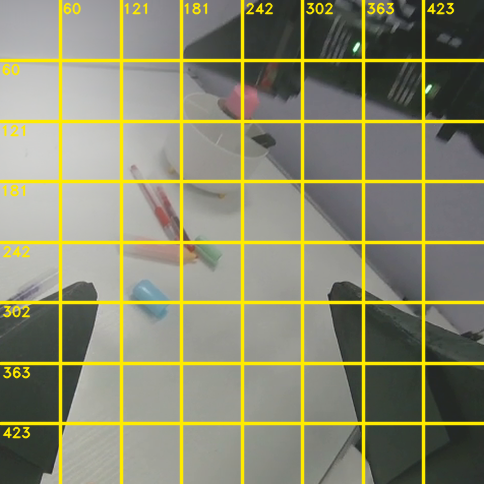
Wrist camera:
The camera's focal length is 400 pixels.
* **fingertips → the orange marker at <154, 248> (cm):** 35
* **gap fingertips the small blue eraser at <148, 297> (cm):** 30
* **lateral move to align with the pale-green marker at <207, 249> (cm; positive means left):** 2
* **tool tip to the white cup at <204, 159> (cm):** 44
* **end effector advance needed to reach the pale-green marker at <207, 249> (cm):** 24
